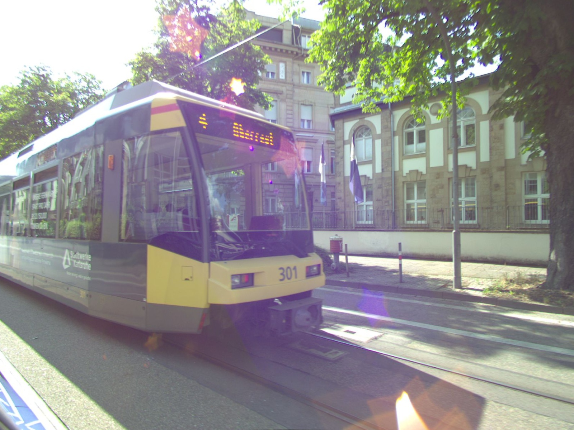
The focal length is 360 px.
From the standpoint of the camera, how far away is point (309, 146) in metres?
4.88

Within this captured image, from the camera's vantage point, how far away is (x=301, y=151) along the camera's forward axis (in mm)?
4980

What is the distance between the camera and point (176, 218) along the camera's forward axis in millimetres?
4001

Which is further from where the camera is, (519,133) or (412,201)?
(412,201)

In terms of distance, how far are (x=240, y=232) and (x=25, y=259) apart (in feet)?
19.0

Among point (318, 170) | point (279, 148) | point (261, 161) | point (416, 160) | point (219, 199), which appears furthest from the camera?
point (416, 160)

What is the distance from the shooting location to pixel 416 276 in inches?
373

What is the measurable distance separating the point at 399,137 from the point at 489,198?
18.4 ft

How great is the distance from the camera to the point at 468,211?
1773 cm

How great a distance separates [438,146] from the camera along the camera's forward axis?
18249 mm

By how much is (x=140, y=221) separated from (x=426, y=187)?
17280mm

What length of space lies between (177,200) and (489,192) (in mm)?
16769

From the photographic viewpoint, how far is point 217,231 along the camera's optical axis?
3590 mm

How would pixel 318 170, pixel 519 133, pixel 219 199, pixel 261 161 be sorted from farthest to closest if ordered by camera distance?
pixel 519 133, pixel 261 161, pixel 318 170, pixel 219 199

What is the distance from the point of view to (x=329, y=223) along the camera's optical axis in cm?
478

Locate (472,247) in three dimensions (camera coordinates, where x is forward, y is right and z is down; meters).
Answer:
(11.58, 6.01, 1.02)

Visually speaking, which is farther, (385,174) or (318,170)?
(385,174)

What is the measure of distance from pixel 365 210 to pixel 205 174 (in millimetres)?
15415

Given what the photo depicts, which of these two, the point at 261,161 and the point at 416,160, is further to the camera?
the point at 416,160

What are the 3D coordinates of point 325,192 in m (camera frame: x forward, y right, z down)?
(4.84, 0.53, -0.30)

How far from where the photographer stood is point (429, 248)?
12.5 m

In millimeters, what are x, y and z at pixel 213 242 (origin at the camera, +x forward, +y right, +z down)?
(3494, -714, 258)

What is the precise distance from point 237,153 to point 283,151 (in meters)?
1.01
